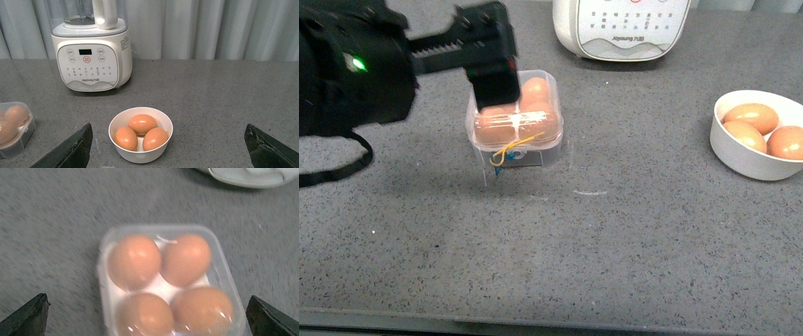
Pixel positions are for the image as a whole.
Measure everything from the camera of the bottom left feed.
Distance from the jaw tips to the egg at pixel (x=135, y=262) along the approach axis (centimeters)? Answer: 7.0 cm
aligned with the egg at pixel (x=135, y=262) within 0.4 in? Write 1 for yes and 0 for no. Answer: 0
